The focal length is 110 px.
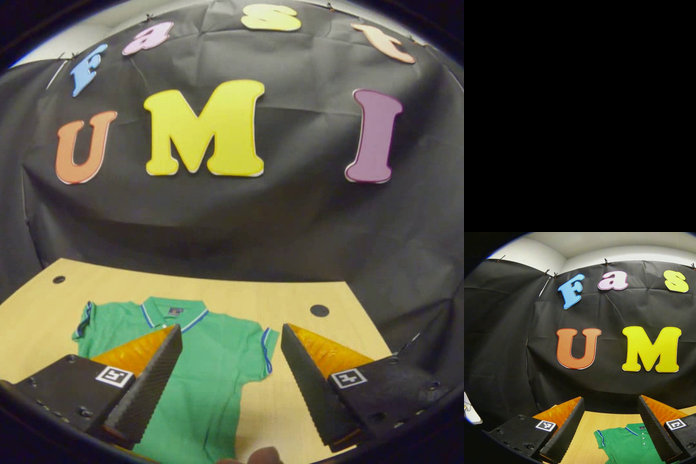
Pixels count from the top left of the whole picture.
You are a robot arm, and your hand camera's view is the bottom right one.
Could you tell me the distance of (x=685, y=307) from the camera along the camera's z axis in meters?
0.303

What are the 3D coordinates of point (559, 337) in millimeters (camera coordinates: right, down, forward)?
(-136, -71, 649)

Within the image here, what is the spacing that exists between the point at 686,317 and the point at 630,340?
38.2 cm

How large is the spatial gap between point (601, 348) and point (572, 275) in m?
0.710

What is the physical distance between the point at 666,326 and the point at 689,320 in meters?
0.175

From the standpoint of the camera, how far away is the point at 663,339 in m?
0.384

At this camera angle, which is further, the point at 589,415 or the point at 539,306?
the point at 539,306

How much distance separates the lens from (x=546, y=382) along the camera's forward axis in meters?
0.692

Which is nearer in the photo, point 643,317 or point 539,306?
point 643,317

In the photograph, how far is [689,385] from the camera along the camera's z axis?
0.295 meters

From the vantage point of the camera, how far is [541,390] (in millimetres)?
718

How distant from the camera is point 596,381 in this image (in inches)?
21.47

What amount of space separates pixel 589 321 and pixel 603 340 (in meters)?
0.165

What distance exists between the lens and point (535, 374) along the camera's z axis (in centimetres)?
72.1

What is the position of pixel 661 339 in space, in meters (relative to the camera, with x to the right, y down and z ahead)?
(0.396, -0.050, 0.390)

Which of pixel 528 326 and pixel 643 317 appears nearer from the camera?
pixel 643 317

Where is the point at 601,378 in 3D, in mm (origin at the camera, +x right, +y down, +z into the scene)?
(114, 188, 532)

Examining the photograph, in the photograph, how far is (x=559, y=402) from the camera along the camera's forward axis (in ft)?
2.186

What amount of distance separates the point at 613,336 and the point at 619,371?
0.692ft

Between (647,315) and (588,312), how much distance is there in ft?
1.125

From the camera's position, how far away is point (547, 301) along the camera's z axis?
2.355 feet
